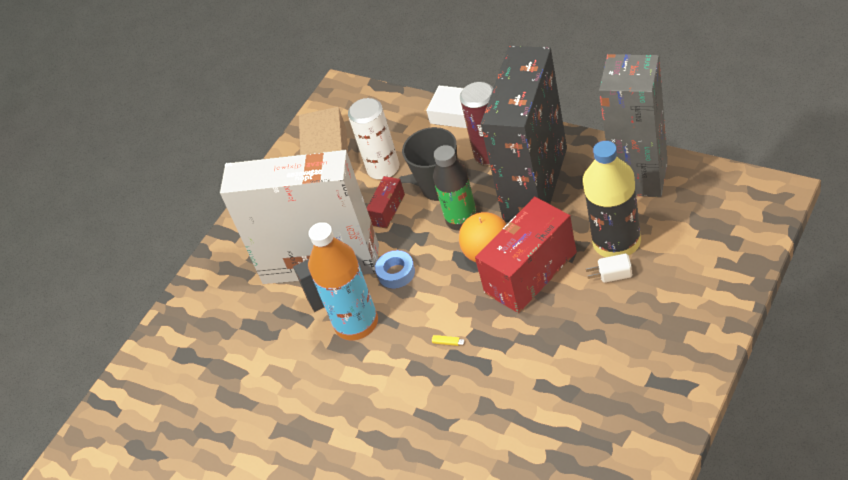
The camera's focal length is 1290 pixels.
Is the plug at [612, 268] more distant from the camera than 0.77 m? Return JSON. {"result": true}
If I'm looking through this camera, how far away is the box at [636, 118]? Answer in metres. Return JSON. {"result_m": 1.79}
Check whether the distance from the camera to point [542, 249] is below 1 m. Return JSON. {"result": false}
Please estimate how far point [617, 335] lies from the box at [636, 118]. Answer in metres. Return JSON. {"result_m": 0.30}
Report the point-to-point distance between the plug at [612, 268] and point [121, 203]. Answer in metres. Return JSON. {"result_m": 1.63}
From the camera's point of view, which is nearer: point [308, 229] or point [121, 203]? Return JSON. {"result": "point [308, 229]"}
